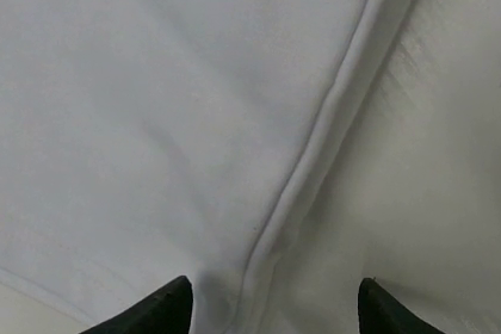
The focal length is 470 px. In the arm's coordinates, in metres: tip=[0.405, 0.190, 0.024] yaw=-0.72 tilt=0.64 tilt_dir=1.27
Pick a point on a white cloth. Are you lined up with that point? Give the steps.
White cloth: pixel (127, 112)
Going straight down, the gripper lands at: (282, 277)
Offset right in the picture ~ -0.055 m
Offset up in the picture ~ 0.053 m
Picture right, in the arm's axes = (cos(yaw), sin(yaw)) = (cos(-0.72), sin(-0.72)) = (0.752, -0.659)
Picture up, in the arm's axes = (-sin(yaw), cos(yaw)) = (0.659, 0.752)
Move = offset right * picture right + offset up * picture up = -0.055 * (0.752, -0.659) + 0.053 * (0.659, 0.752) = (-0.006, 0.076) m
New position = tip + move = (0.405, 0.190) + (-0.006, 0.076) = (0.399, 0.266) m
Length of the move = sqrt((-0.006)**2 + 0.076**2) = 0.076 m
Lined up (within 0.02 m)? 0.076 >= 0.02, so no
